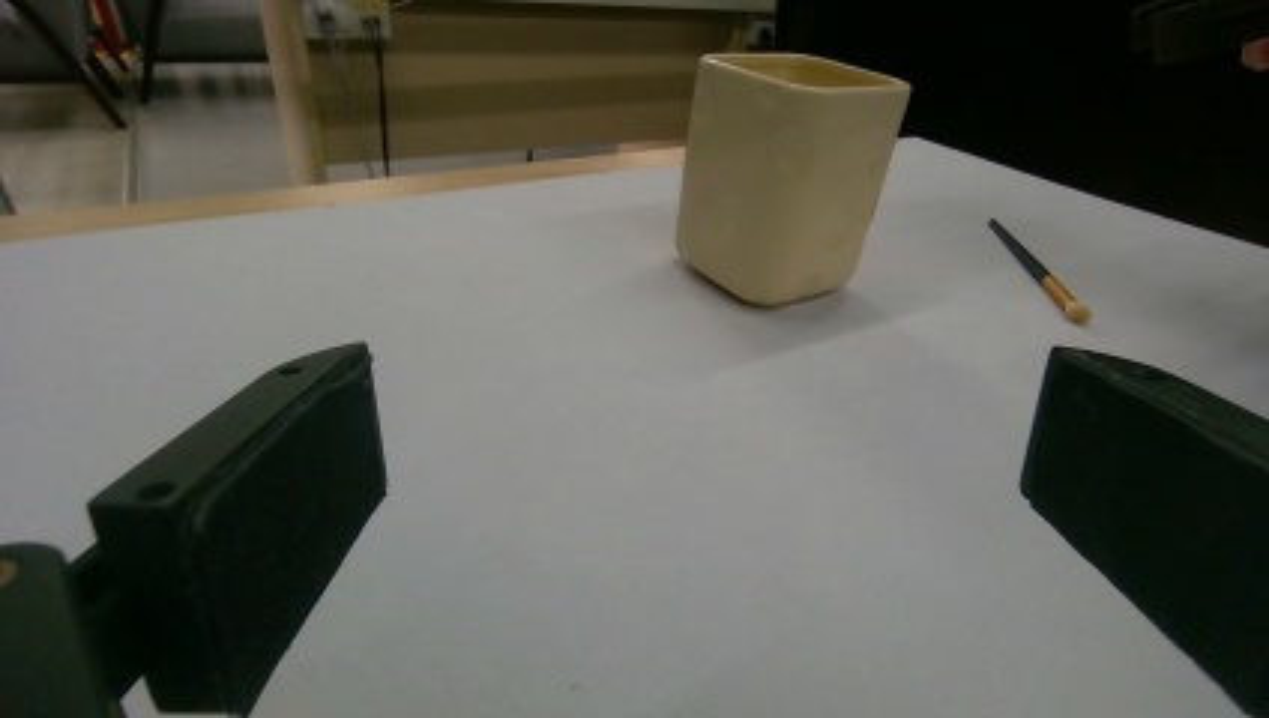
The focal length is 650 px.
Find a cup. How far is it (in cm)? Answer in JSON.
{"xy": [785, 172], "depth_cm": 29.4}
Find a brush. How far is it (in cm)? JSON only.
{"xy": [1037, 270], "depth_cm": 40.9}
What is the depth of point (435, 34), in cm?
147.8
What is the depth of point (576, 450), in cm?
24.1
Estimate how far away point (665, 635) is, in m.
0.180
